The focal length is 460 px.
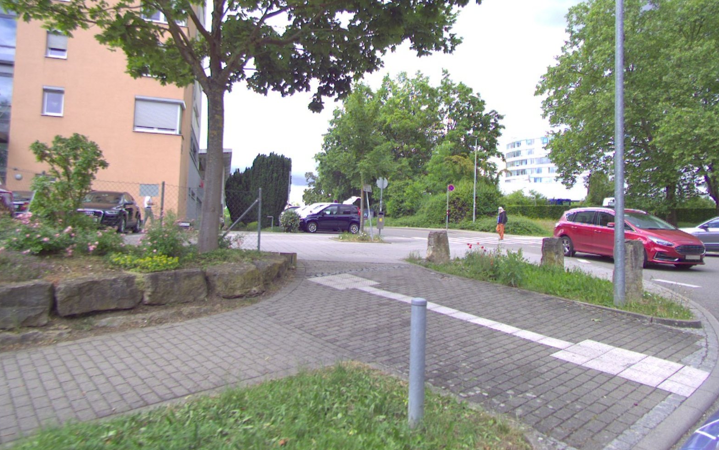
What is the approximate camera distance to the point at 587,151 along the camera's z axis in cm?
3683

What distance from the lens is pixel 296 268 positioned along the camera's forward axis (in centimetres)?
828

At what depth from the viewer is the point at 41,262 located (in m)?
5.29

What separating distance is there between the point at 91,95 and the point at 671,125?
31552 mm

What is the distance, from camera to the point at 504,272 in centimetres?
840

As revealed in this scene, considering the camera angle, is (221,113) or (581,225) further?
(581,225)

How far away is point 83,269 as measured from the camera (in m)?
5.58

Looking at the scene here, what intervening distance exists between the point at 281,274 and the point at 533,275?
4556mm

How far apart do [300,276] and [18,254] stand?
12.9ft

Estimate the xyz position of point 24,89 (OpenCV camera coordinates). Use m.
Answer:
(-15.81, -6.16, 20.78)

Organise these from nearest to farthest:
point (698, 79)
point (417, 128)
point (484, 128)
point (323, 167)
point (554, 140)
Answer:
point (698, 79) < point (554, 140) < point (484, 128) < point (417, 128) < point (323, 167)

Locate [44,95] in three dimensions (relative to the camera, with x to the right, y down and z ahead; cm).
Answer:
(-1509, -597, 2117)

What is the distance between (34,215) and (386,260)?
21.1 feet

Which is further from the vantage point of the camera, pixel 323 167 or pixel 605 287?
pixel 323 167

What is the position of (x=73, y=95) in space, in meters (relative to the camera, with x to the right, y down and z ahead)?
(-13.84, -6.03, 21.37)

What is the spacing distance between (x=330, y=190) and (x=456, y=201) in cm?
3191

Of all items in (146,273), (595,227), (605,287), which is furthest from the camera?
(595,227)

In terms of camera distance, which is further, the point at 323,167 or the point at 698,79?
the point at 323,167

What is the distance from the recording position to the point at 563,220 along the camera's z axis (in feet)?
53.2

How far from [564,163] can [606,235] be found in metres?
26.2

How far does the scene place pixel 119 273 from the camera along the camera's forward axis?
5.38 meters

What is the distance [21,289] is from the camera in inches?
181

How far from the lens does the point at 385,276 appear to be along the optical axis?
808 centimetres
